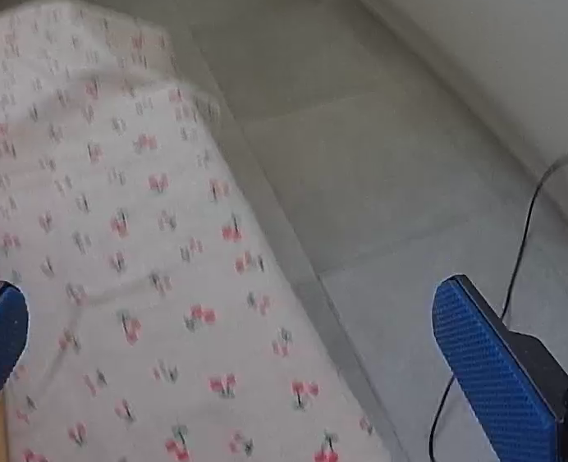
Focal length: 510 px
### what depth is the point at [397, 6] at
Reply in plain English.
The point at [397, 6] sits 0.821 metres from the camera.

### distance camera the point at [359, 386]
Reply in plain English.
From where the picture was taken, the point at [359, 386] is about 0.535 metres away.

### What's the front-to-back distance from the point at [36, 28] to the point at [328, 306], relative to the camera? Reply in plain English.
Seen from the camera, the point at [328, 306] lies further off than the point at [36, 28] by about 0.129 metres.

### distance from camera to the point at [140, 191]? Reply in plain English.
The depth of the point at [140, 191] is 0.345 metres.

